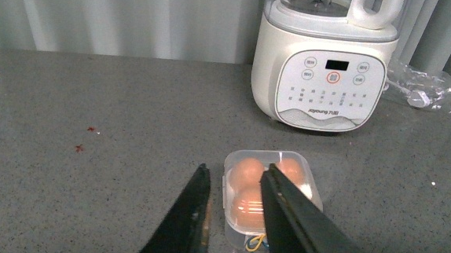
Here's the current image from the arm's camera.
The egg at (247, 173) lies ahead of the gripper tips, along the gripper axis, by 18.9 centimetres.
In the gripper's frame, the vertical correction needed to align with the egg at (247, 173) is 16.6 centimetres down.
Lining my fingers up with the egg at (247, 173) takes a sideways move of 3.7 centimetres to the right.
